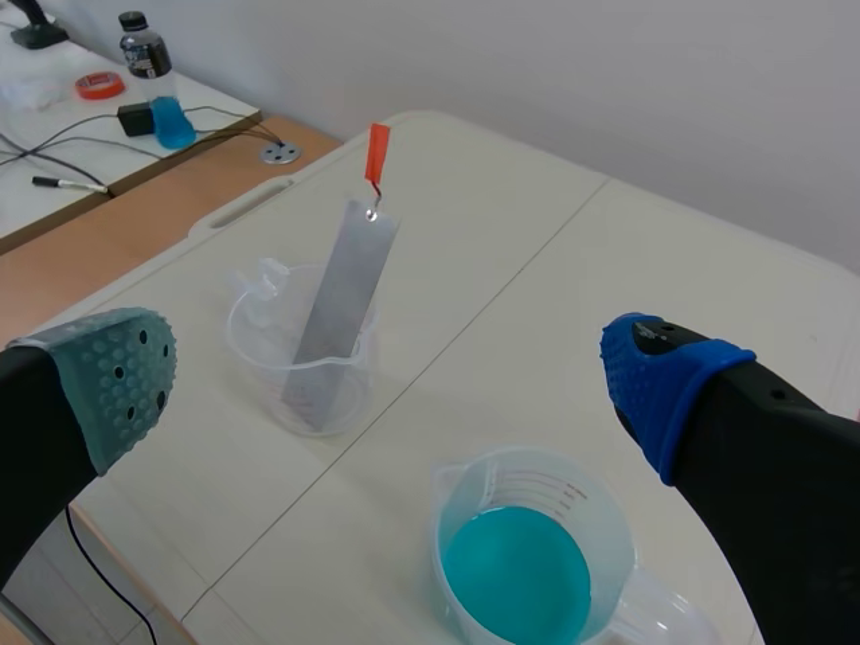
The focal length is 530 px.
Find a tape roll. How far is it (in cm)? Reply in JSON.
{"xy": [96, 85], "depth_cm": 111.0}
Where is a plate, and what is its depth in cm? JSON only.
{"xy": [337, 304], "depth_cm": 34.1}
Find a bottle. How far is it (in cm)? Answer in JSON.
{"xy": [149, 88], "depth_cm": 90.7}
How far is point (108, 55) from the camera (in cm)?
136.6
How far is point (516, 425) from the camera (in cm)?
37.1
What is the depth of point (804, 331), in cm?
43.1
